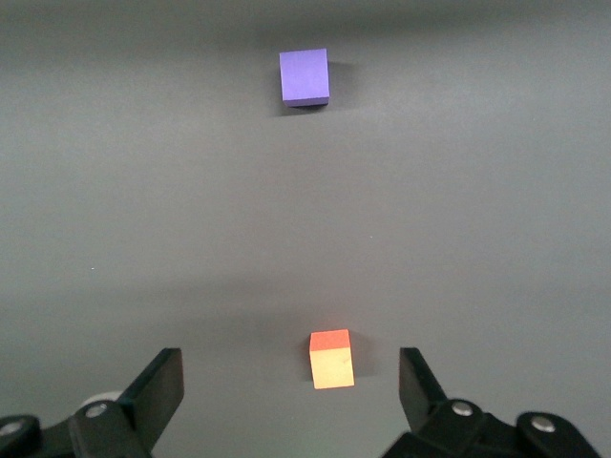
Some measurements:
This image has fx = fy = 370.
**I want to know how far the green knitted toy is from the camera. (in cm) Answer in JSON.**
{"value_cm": null}

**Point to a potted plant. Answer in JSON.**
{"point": null}

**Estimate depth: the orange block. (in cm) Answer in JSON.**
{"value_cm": 55.1}

